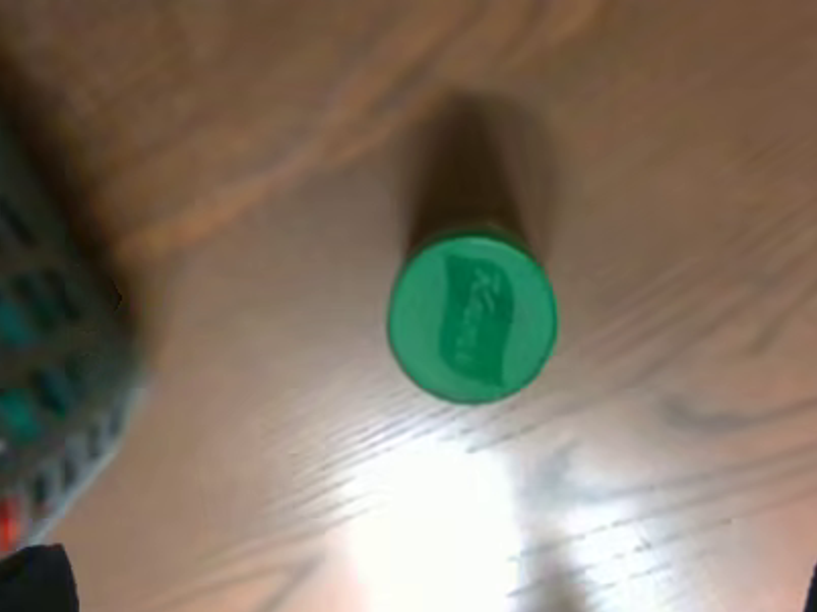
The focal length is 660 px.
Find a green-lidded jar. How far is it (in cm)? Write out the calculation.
Location: (470, 314)
Edge pixels: (473, 230), (473, 403)
Apparent span = 403 − 230 = 173 px
True span ≈ 6.7 cm
Distance from the camera = focal length × true span ÷ apparent span = 660 × 6.7 ÷ 173 = 25.6 cm
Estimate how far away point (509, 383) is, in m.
0.259
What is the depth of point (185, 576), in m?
0.384
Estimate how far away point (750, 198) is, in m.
0.312
